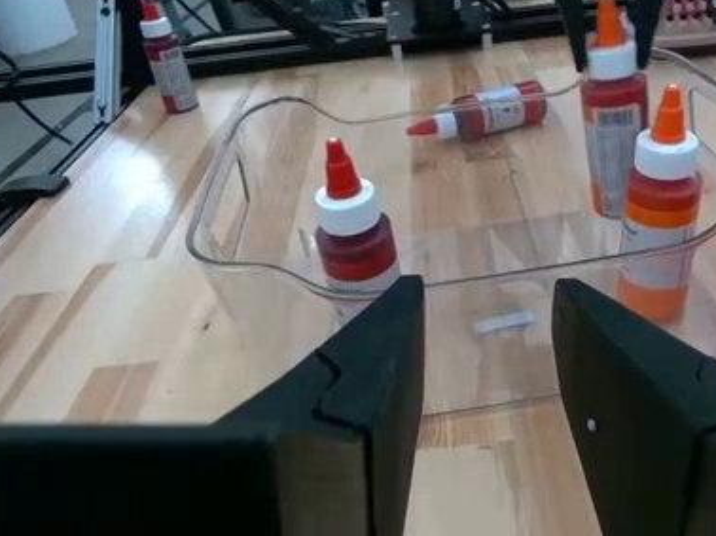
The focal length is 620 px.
<question>Should the end effector go left or right so it's aligned with the small red bottle seen at [358, 250]?
(a) left
(b) right</question>
<answer>(a) left</answer>
<question>how much left or right till im lined up with the sauce bottle seen at [614, 88]
(a) left by 3 inches
(b) right by 3 inches</question>
<answer>(b) right by 3 inches</answer>
<question>How far does the TCP still need to travel forward to reach the level of the small red bottle seen at [358, 250]?
(a) 11 inches
(b) 5 inches</question>
<answer>(b) 5 inches</answer>
<question>How far must I push the gripper forward so the fingertips line up with the sauce bottle seen at [614, 88]?
(a) 33 inches
(b) 4 inches
(c) 9 inches
(d) 17 inches</question>
<answer>(c) 9 inches</answer>
